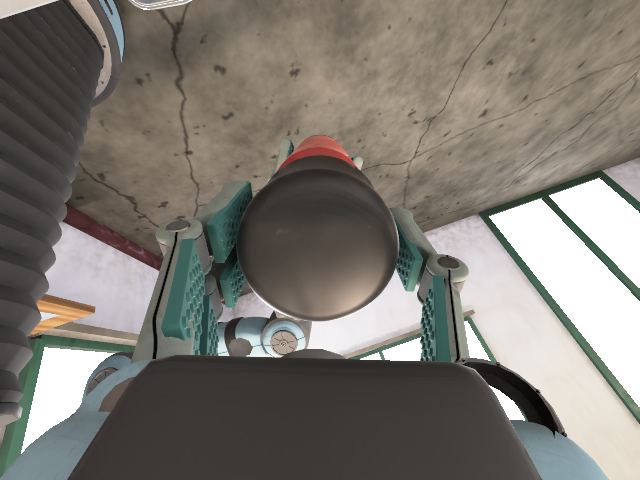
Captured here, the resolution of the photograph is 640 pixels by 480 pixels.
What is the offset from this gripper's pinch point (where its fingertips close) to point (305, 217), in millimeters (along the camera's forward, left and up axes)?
(-37, 5, 5)

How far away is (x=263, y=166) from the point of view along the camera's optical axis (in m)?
1.601

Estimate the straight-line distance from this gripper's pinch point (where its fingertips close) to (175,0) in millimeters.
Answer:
395

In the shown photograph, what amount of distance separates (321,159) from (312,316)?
0.078 metres

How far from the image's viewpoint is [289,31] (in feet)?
3.463

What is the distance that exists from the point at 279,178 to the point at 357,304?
61 millimetres

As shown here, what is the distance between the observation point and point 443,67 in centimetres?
140.1

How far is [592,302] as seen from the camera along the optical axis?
2616 mm

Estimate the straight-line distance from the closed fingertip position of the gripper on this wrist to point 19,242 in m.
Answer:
0.493

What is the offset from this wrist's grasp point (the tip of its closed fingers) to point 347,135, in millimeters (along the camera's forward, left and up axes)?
(1462, -173, 651)

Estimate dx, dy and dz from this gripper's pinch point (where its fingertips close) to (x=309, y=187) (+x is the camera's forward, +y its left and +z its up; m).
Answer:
(-0.040, 0.003, 0.016)

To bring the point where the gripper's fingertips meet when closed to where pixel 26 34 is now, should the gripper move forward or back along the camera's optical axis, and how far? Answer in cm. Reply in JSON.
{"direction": "forward", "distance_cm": 37.6}

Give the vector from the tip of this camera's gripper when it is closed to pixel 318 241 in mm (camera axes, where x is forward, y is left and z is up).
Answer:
(-33, 0, -4)

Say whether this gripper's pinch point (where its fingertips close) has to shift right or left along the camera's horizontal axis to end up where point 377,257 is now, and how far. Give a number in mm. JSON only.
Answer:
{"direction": "right", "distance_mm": 23}

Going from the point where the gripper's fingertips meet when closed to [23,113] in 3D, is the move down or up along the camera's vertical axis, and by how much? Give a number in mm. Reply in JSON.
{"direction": "up", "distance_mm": 218}

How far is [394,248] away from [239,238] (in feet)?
0.204

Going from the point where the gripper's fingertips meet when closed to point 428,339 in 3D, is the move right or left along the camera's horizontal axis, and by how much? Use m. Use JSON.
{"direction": "right", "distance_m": 0.034}

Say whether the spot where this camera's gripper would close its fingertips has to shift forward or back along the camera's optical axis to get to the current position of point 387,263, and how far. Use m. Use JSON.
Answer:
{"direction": "back", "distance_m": 0.030}

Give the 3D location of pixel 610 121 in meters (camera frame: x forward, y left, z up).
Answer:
(2.370, -2.702, 1.102)

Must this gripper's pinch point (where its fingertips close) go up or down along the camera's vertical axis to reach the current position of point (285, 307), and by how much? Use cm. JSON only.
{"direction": "down", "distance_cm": 3.3}
